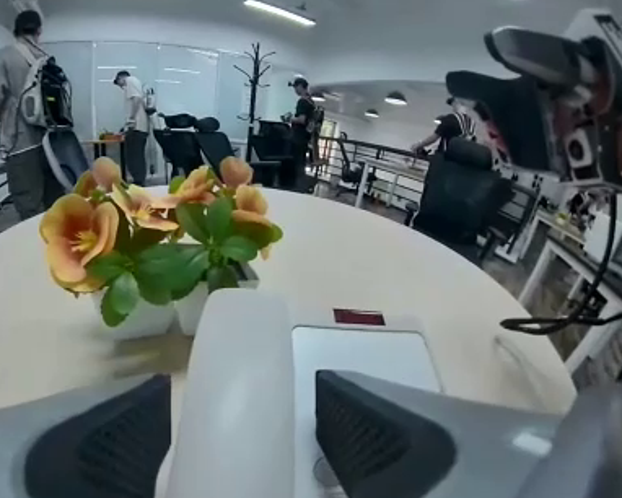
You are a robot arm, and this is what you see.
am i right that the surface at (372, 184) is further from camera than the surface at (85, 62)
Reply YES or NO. YES
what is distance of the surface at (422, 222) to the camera About 1.81 m from the camera.
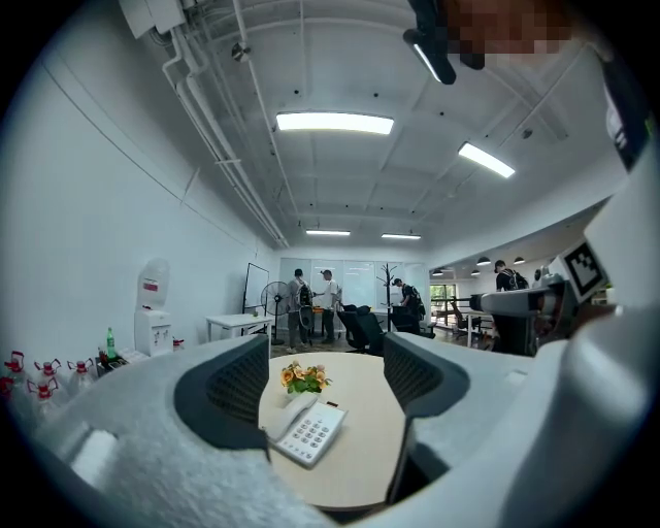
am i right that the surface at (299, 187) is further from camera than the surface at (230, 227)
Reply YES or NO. YES
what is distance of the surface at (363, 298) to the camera About 5.01 m from the camera.
